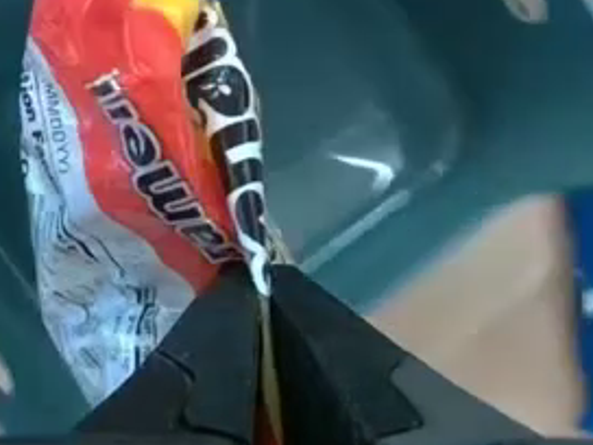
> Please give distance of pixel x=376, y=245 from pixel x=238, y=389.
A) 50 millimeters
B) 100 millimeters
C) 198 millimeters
C
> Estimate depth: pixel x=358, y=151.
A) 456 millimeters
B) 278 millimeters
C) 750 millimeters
B
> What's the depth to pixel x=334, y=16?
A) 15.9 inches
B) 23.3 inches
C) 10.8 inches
C
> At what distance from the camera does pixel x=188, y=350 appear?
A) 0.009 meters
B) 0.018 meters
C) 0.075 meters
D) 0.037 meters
C
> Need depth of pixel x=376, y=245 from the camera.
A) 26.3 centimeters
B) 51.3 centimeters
A
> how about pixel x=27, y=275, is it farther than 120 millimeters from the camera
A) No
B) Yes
B
